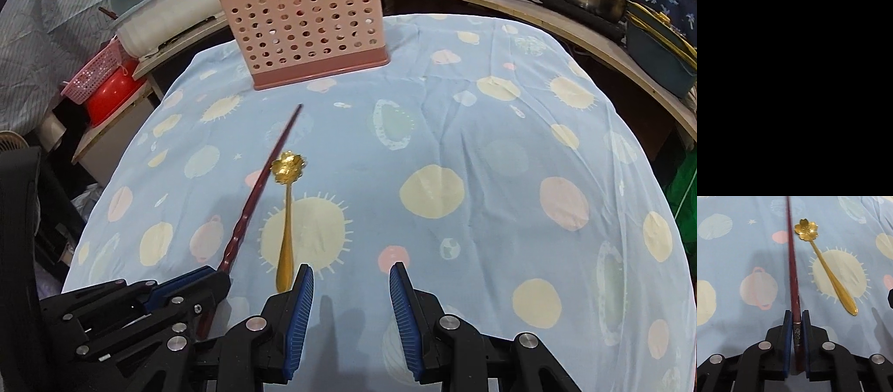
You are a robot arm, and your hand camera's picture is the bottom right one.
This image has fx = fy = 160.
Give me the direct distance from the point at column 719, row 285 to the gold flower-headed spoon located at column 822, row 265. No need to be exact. roughly 103 mm
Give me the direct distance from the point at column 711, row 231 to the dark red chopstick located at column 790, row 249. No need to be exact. roughly 100 mm
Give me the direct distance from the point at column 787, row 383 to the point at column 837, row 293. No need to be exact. roughly 91 mm
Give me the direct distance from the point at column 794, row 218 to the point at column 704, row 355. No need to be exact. roughly 179 mm
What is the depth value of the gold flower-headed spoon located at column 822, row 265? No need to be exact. roughly 159 mm
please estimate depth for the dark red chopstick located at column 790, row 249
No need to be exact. roughly 163 mm
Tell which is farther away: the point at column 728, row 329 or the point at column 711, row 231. the point at column 711, row 231
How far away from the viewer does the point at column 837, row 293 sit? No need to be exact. roughly 147 mm
